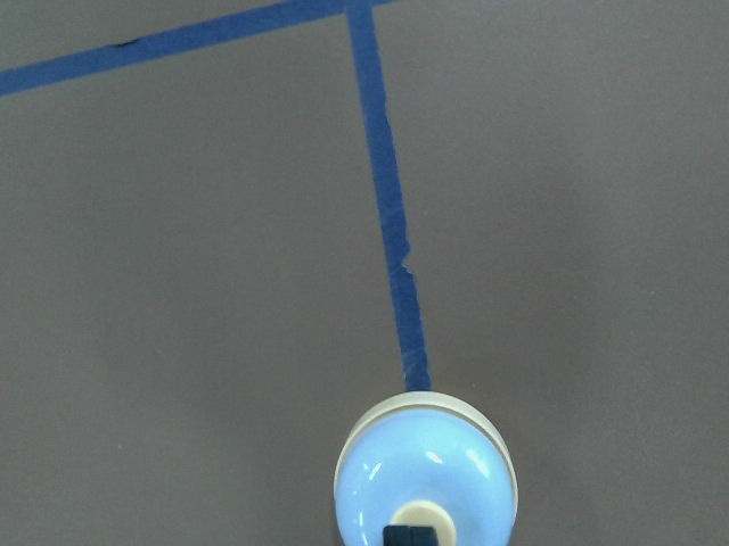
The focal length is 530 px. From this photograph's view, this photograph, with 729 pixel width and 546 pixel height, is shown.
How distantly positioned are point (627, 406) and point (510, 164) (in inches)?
3.86

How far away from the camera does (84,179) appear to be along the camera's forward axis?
0.215 m

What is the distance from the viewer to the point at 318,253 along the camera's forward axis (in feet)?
0.671

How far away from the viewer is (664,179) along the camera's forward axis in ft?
0.615

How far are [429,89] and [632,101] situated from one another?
73 millimetres

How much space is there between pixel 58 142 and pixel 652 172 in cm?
23.2

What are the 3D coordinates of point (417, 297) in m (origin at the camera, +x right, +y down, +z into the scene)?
(0.020, 0.010, 0.200)

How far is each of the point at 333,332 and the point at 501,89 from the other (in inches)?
4.38

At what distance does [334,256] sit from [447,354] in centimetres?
5.7

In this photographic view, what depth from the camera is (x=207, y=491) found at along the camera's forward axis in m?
0.211

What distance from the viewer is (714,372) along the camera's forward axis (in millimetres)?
187

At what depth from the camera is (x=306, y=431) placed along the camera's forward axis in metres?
0.206

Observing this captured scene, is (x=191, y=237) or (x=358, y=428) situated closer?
(x=358, y=428)

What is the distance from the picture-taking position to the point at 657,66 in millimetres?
187

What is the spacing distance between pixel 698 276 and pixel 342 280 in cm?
12.9

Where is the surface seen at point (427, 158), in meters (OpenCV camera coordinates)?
(0.024, -0.042, 0.198)

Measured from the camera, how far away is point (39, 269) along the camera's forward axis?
0.219m

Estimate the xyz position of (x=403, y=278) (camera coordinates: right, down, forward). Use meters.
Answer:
(0.015, 0.003, 0.201)

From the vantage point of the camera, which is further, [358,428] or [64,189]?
[64,189]

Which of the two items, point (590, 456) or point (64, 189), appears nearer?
point (590, 456)

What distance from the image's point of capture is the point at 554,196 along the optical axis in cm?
19.3
